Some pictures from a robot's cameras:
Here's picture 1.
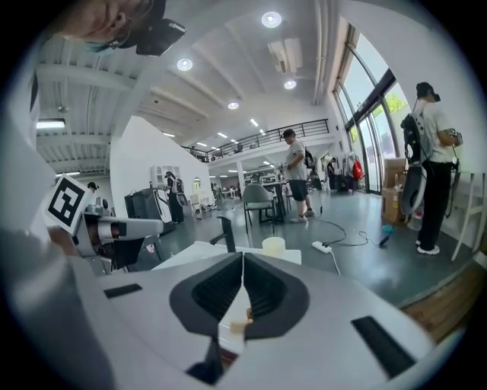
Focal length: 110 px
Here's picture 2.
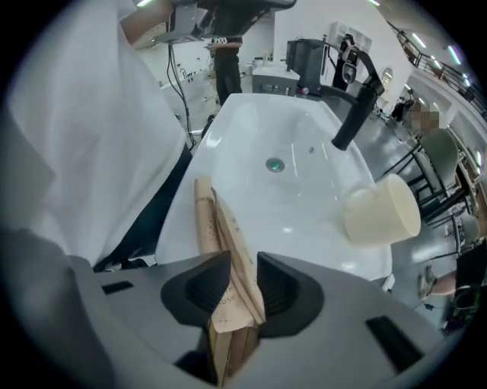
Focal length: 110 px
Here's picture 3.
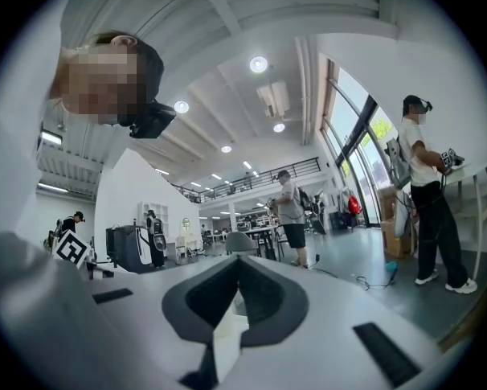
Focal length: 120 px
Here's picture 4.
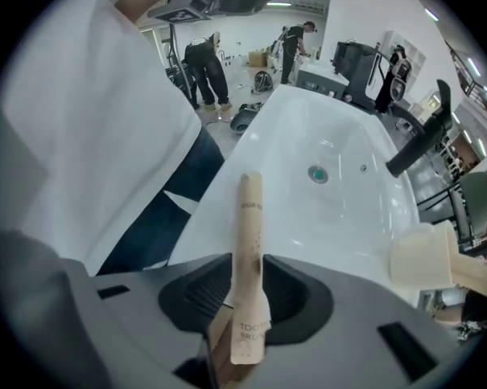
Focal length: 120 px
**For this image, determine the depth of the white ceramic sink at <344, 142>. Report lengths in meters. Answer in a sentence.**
The depth is 0.24 meters.

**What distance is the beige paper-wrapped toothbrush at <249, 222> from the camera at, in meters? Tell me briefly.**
Depth: 0.12 meters.

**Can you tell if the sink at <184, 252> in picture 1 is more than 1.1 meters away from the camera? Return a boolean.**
false

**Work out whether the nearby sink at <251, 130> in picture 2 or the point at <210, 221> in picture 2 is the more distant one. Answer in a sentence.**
The nearby sink at <251, 130> in picture 2, it's more distant.

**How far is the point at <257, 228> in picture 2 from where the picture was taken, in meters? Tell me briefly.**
Around 0.16 meters.

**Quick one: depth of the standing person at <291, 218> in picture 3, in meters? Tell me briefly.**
About 1.83 meters.

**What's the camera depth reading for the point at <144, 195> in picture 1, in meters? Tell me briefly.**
Around 1.90 meters.

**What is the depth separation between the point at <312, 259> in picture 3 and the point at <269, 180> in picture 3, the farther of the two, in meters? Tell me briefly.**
About 4.67 meters.

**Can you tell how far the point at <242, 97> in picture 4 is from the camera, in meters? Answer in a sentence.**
That's 1.91 meters.

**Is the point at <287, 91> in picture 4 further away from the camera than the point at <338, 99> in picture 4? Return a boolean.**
false

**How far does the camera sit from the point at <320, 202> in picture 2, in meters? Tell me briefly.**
Approximately 0.18 meters.

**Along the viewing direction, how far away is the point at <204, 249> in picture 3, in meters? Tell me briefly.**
Estimated at 4.64 meters.

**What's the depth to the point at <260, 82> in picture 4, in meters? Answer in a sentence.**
I'd estimate 1.86 meters.

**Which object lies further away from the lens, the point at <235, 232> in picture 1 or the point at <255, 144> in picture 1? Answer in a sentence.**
The point at <255, 144> in picture 1 is deeper.

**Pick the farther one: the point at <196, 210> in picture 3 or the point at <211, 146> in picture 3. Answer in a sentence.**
That would be the point at <211, 146> in picture 3.

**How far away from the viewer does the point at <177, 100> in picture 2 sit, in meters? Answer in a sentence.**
It's roughly 1.26 meters from the lens.

